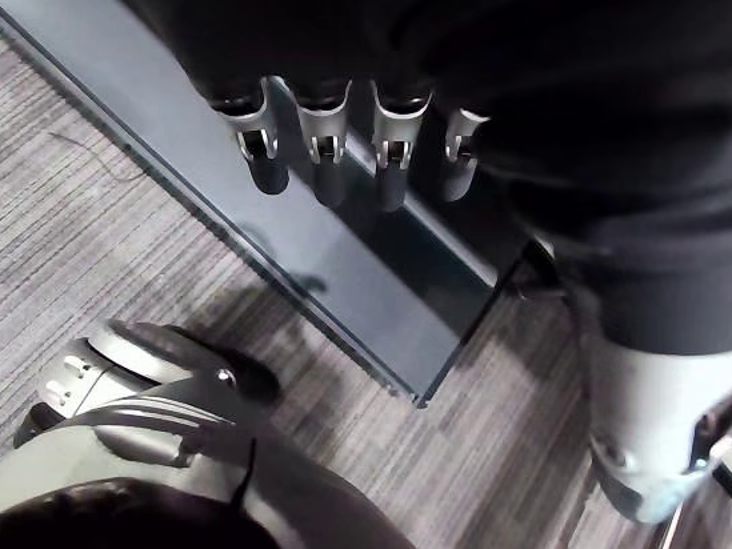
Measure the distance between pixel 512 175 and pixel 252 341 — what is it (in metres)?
0.549

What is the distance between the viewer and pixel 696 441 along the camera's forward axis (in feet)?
0.308

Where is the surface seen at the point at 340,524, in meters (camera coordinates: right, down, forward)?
(-0.008, 0.085, 0.133)

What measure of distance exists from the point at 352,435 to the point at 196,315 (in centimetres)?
28.9

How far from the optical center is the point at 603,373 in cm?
9.1

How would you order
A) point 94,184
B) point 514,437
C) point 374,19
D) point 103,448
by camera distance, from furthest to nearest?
1. point 514,437
2. point 94,184
3. point 103,448
4. point 374,19

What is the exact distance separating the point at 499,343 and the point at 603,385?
0.666 metres

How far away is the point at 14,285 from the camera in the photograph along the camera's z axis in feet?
1.623

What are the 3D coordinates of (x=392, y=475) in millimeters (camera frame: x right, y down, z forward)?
(43, 317, 620)

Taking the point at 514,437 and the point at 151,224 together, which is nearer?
the point at 151,224

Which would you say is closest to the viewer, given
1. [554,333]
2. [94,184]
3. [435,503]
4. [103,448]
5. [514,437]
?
[103,448]

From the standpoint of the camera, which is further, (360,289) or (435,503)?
(435,503)

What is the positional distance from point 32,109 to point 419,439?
699mm

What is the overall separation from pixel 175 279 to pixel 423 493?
19.67 inches

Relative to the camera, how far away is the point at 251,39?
77mm

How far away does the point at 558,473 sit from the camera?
0.731 metres

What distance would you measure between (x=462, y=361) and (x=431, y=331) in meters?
0.199

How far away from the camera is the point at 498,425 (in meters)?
0.700

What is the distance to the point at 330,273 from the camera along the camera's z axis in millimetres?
492

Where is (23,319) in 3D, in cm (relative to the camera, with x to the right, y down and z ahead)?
(-41.0, 5.4, 49.3)

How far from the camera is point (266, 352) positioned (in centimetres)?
58.2

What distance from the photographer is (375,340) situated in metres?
0.503

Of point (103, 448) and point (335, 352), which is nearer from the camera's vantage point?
point (103, 448)
